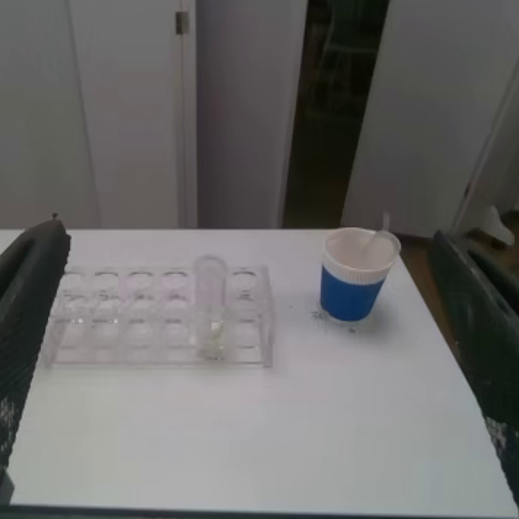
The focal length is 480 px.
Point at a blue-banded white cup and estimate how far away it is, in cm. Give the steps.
Location: (359, 257)
Edge pixels: (350, 321), (364, 229)
Size in the image = sqrt((364 - 350)^2 + (321 - 229)^2) = 93 px
Actual size: about 10.3 cm
Distance = focal length * actual size / size in the image = 480 * 10.3 / 93 = 53.2 cm
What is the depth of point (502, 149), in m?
1.553
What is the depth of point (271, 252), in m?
0.644
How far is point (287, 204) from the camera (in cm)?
204.0
